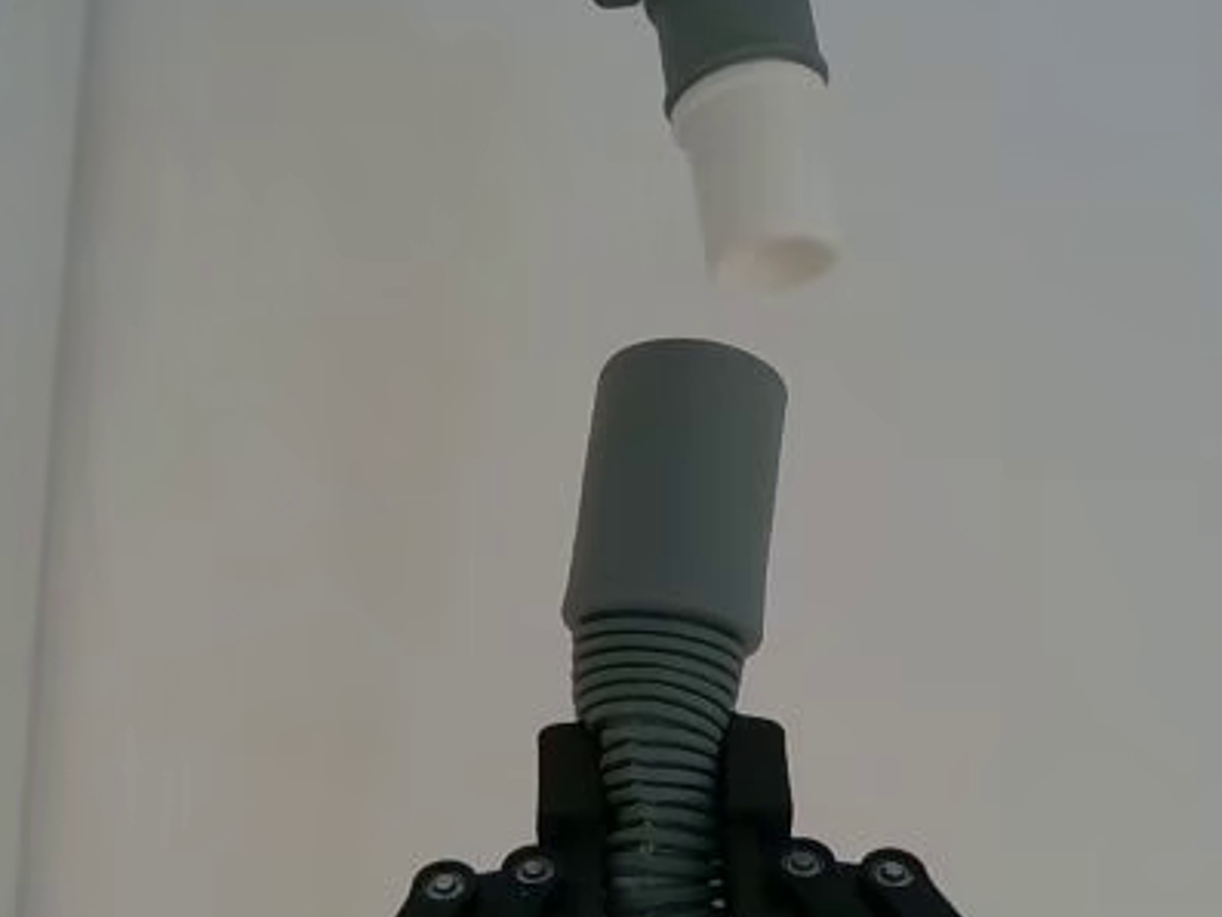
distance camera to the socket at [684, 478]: 16 cm
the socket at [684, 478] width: 3 cm
